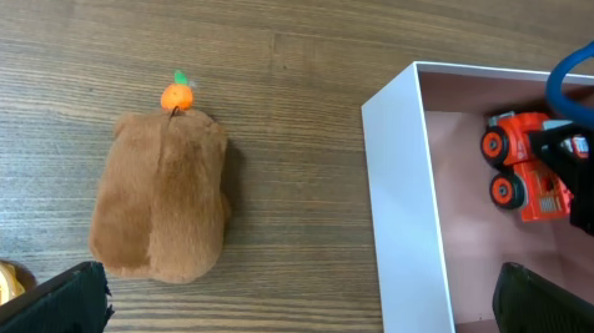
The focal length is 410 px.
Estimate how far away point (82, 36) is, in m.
0.316
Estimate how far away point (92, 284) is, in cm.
8.9
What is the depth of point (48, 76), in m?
0.300
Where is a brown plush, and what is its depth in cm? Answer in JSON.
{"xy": [161, 211], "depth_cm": 21.4}
